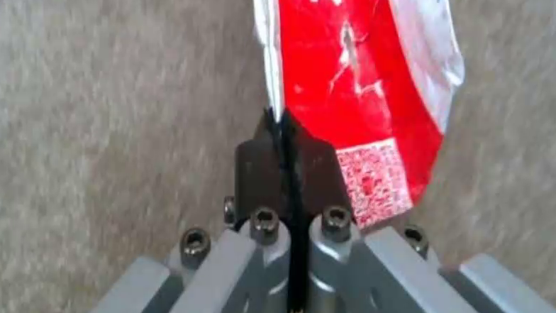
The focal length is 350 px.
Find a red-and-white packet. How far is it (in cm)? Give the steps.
Position in the image: (355, 29)
Opposite edges: (264, 58), (453, 28)
Apparent size = √((453 − 264)² + (58 − 28)²) = 191 px
True size ≈ 7.5 cm
Distance = focal length × true size / apparent size = 350 × 7.5 / 191 = 13.7 cm
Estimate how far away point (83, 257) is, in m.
0.15
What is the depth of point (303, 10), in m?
0.15
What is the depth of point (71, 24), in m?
0.19
